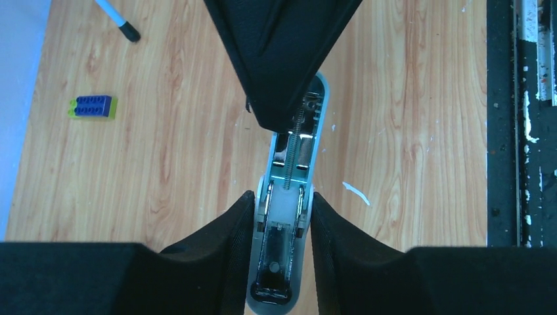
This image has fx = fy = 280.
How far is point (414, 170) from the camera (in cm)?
26.4
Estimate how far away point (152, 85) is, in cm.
40.8
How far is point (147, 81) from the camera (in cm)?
41.4
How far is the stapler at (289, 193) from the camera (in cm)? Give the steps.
Actual size ≈ 2.5 cm
Edge pixels: (258, 189), (313, 197)
Size in pixels = √((313 − 258)² + (197 − 189)²) = 56 px
Depth = focal length × actual size ÷ size in pixels = 280 × 2.5 ÷ 56 = 12.5 cm
